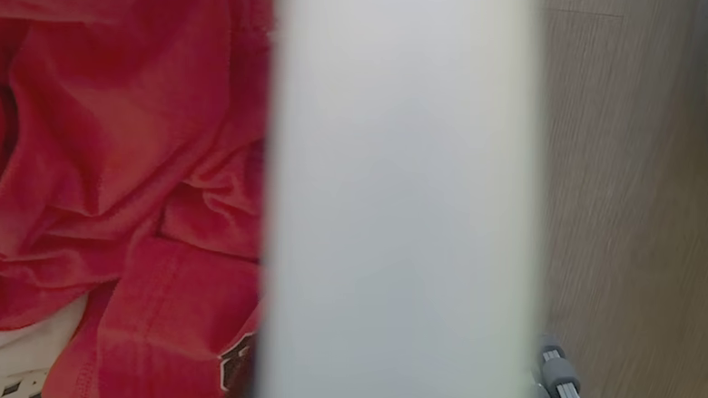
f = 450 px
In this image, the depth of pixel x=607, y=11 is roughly 31 centimetres.
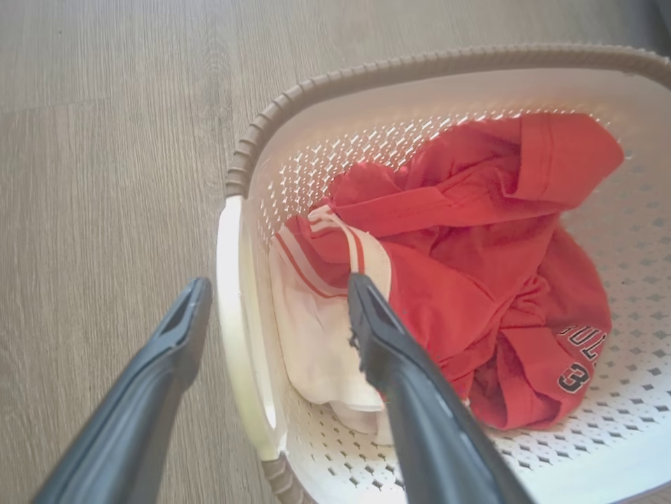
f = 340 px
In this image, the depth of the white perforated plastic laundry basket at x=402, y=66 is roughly 18 centimetres.
